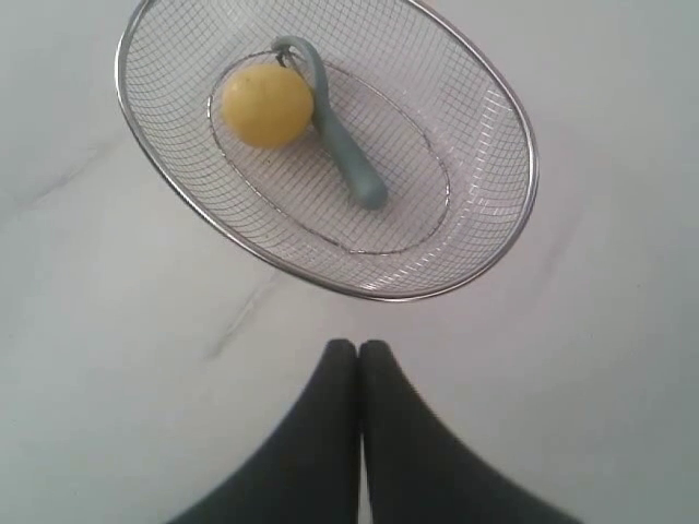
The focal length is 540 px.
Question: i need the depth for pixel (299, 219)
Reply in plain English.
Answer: The distance between the lens and pixel (299, 219) is 395 mm.

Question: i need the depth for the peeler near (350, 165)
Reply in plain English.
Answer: The distance between the lens and the peeler near (350, 165) is 403 mm.

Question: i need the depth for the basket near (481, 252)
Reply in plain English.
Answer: The distance between the lens and the basket near (481, 252) is 351 mm.

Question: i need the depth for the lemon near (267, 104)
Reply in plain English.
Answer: The distance between the lens and the lemon near (267, 104) is 345 mm.

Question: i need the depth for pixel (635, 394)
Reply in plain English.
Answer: The distance between the lens and pixel (635, 394) is 367 mm.

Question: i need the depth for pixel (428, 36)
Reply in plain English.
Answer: The distance between the lens and pixel (428, 36) is 399 mm.

